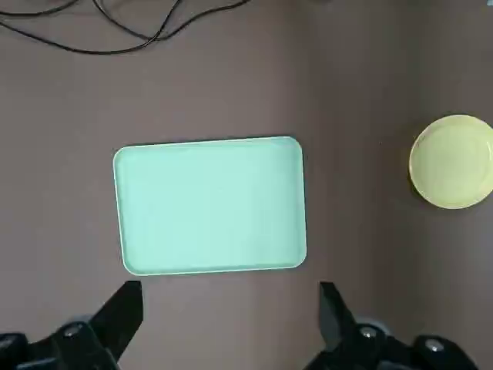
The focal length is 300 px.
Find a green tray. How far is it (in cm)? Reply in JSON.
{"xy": [206, 206], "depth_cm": 61.7}
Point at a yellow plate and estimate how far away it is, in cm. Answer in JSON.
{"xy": [451, 158], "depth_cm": 59.8}
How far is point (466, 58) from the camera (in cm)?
58.4
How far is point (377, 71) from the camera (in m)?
0.59
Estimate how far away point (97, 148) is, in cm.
61.0
